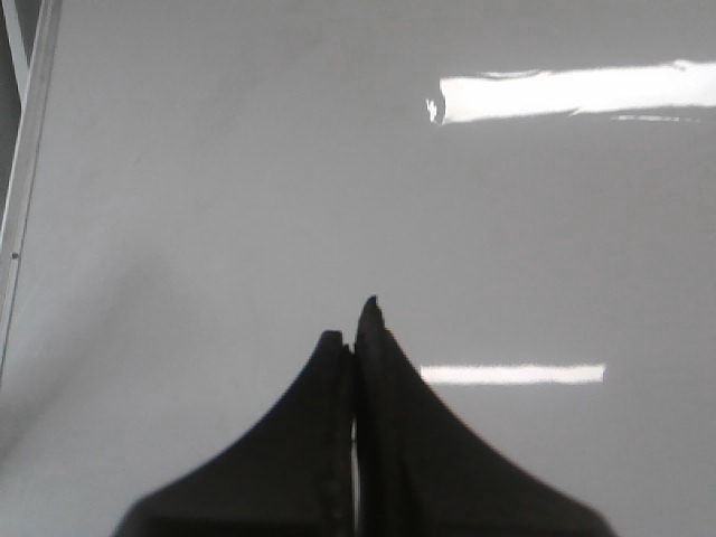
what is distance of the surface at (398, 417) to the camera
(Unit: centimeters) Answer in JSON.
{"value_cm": 8}
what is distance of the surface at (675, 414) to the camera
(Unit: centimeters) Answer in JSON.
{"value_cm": 43}
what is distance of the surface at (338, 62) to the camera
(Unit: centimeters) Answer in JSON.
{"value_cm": 51}
